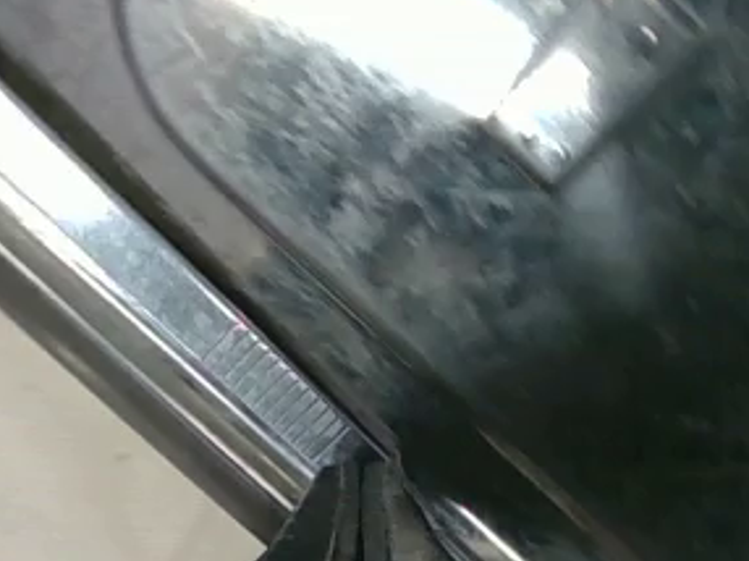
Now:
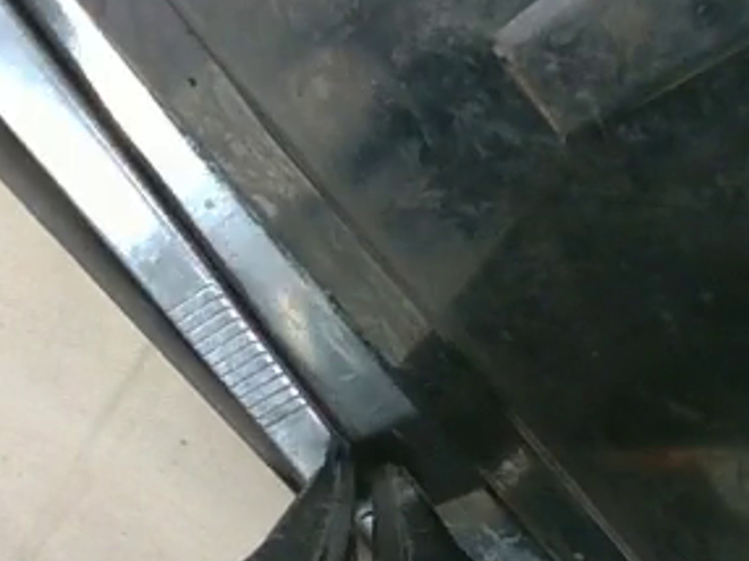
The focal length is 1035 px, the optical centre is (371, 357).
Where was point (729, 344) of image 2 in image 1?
moved
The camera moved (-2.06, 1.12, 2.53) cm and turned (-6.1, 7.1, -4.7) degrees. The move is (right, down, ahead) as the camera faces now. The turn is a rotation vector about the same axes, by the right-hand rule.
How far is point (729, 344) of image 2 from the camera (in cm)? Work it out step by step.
Match in image 1: it moved, so can't triangulate
Estimated depth ≈ 11.2 cm
